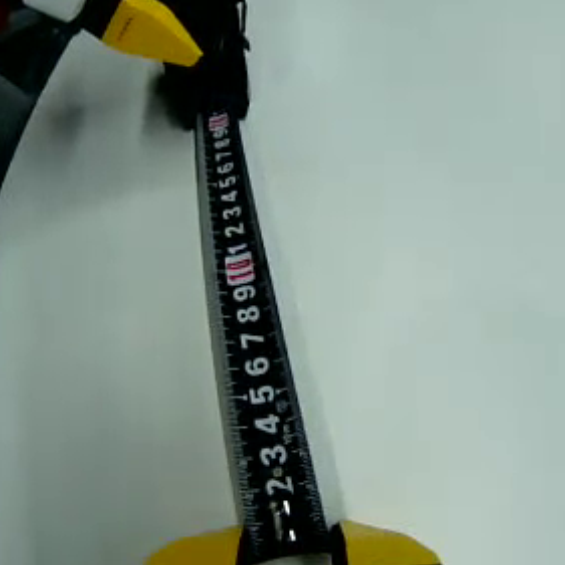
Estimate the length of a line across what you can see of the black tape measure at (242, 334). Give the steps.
True span ≈ 2.4 cm
Opposite edges: (215, 341), (279, 327)
Span in pixels = sqrt((279 - 215)^2 + (341 - 327)^2) = 66 px
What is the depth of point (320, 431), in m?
0.144
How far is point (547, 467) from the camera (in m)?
0.129
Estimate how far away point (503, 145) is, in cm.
20.1
